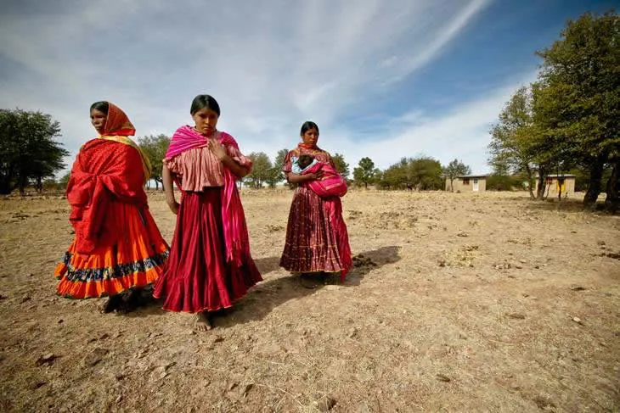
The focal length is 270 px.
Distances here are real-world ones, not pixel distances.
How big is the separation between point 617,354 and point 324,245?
3.04m

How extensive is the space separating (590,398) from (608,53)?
1514 centimetres

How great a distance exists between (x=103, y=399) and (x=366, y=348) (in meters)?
2.03

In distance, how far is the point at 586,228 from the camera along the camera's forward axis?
8.09 meters

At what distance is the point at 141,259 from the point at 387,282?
3.31 meters

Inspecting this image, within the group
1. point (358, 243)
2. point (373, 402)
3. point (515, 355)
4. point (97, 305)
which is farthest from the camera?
point (358, 243)

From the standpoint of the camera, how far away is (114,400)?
185 cm

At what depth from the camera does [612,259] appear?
4.99 m

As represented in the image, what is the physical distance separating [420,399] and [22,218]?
1454 centimetres

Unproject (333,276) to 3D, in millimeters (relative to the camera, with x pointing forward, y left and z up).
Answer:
(4230, -368, -1111)

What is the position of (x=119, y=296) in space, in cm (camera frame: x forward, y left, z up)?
(316, 224, -106)

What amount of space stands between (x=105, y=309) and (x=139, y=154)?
1.89 meters

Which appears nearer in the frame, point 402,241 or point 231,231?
point 231,231

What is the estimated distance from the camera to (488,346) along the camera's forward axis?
243 centimetres

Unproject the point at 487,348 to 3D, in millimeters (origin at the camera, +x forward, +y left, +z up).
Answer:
(2408, -1596, -1272)

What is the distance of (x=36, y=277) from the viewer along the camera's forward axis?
419 cm

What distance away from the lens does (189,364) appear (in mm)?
2232

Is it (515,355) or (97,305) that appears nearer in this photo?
(515,355)

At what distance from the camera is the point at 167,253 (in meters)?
3.38

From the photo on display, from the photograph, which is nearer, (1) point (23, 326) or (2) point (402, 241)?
(1) point (23, 326)

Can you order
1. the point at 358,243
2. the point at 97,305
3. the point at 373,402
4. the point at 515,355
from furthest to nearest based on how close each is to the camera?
1. the point at 358,243
2. the point at 97,305
3. the point at 515,355
4. the point at 373,402

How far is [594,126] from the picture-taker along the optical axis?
10273 mm

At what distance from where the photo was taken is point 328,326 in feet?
9.29
